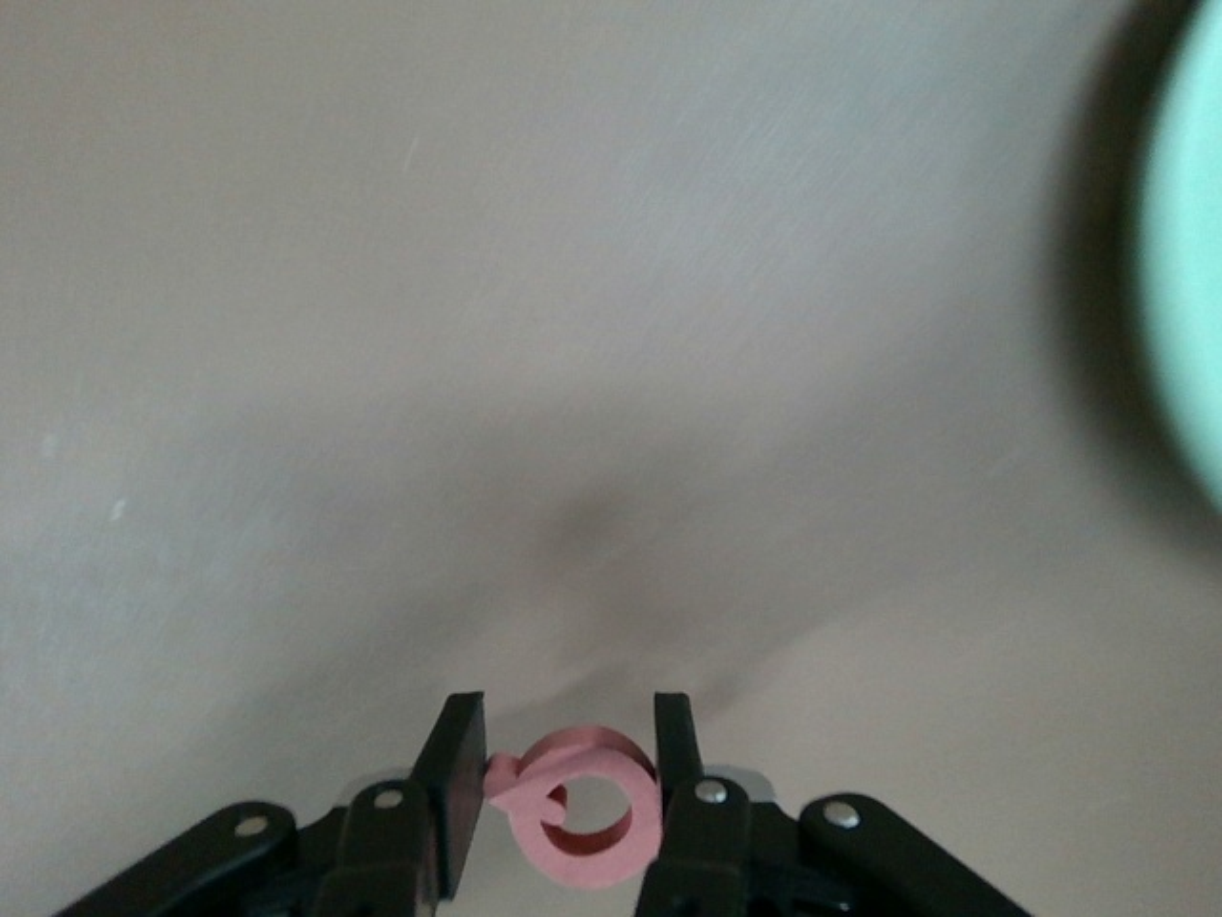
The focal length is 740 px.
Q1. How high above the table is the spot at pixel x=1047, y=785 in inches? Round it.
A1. 0 in.

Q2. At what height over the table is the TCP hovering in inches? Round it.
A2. 1 in.

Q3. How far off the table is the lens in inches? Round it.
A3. 7 in.

